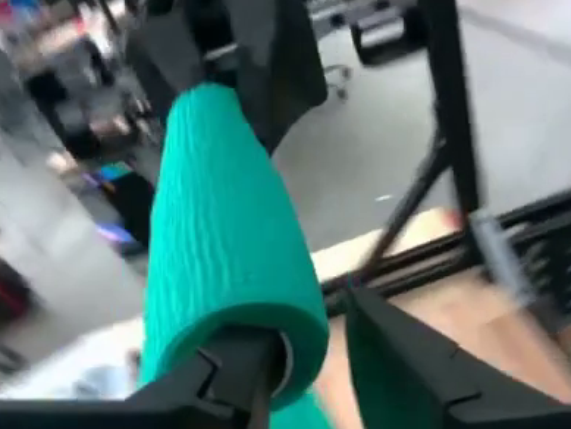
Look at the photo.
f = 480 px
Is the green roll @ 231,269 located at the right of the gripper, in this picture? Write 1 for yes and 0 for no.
0

